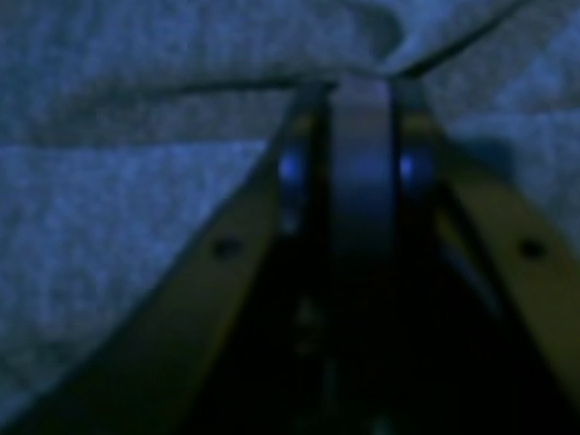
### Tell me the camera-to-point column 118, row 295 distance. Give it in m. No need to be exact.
0.12 m.

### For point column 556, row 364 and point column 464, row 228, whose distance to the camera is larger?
Point column 464, row 228.

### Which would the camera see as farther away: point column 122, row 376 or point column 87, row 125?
Point column 87, row 125.

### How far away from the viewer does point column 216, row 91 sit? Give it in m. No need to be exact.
0.13 m.

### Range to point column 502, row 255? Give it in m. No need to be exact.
0.08 m.

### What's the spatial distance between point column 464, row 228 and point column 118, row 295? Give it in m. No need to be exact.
0.06 m.

